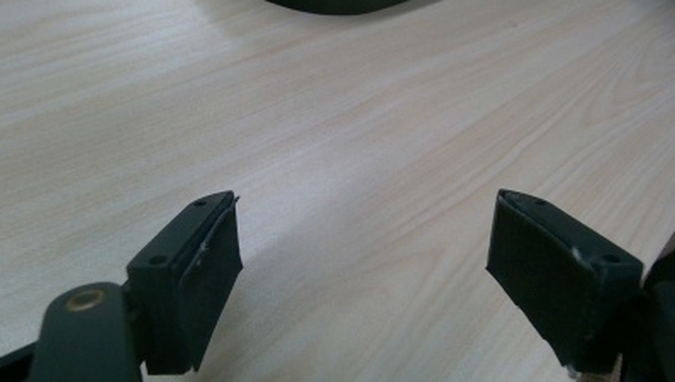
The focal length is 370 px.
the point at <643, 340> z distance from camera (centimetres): 6.3
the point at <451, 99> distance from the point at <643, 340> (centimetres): 15.3
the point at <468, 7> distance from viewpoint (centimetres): 24.1
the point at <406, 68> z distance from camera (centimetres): 19.8
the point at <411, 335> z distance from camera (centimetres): 13.4
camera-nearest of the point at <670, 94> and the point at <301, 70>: point at <301, 70>
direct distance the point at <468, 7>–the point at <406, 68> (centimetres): 8.5
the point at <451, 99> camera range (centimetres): 19.7
